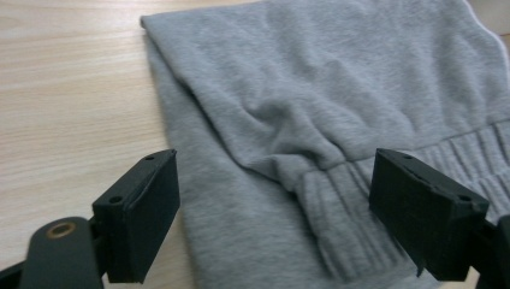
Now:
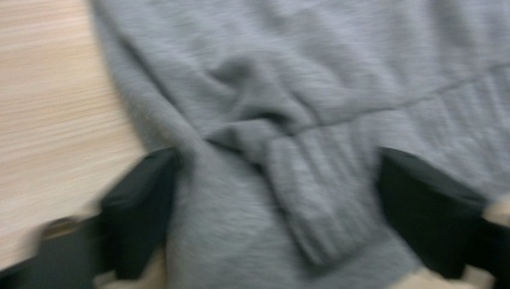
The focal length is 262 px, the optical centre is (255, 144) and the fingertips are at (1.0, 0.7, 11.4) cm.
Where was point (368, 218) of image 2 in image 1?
[392, 248]
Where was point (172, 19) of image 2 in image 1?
[218, 62]
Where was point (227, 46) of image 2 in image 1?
[264, 88]
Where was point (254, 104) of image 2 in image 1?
[292, 142]
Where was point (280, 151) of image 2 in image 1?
[314, 182]
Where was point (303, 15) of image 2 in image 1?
[331, 66]
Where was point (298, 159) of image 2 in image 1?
[329, 191]
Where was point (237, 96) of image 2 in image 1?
[275, 133]
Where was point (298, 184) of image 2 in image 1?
[328, 213]
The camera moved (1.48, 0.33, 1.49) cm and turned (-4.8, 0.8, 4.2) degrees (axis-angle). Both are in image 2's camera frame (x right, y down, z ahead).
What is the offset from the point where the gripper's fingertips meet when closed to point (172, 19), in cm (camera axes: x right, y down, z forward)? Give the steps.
Match in image 1: (218, 62)
Lens distortion: small
Corrected for the turn = (218, 62) rotated by (4.8, -0.8, -4.2) degrees = (206, 40)
Parallax in x = 206 - 172 = 34 px
Pixels from centre = 206 - 255 = -49 px
Depth = (focal length * move right - pixels from centre * move ahead) / parallax = (262 * 1.48 - (-49) * 1.49) / 34 = (387.76 - (-73.01)) / 34 = 460.77 / 34 = 13.6 cm
Right of the camera = (x - centre x) * depth / focal length = (172 - 255) * 13.6 / 262 = -4.3 cm
Down from the camera = (y - centre y) * depth / focal length = (19 - 144) * 13.6 / 262 = -6.5 cm
Offset = (right, down, depth) - fingertips = (-4.3, -6.5, 13.6) - (1.0, 0.7, 11.4) = (-5.3, -7.2, 2.2) cm
Between the fingers? no
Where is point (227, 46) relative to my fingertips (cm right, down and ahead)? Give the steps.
Match in image 1: (264, 88)
Lens distortion: small
Corrected for the turn = (264, 88) rotated by (4.8, -0.8, -4.2) degrees = (255, 64)
Parallax in x = 255 - 227 = 28 px
Pixels from centre = 255 - 255 = 0 px
Depth = (focal length * move right - pixels from centre * move ahead) / parallax = (262 * 1.48 - 0 * 1.49) / 28 = (387.76 - 0) / 28 = 387.76 / 28 = 13.8 cm
Right of the camera = (x - centre x) * depth / focal length = (227 - 255) * 13.8 / 262 = -1.5 cm
Down from the camera = (y - centre y) * depth / focal length = (46 - 144) * 13.8 / 262 = -5.2 cm
Offset = (right, down, depth) - fingertips = (-1.5, -5.2, 13.8) - (1.0, 0.7, 11.4) = (-2.5, -5.9, 2.4) cm
Between the fingers? no
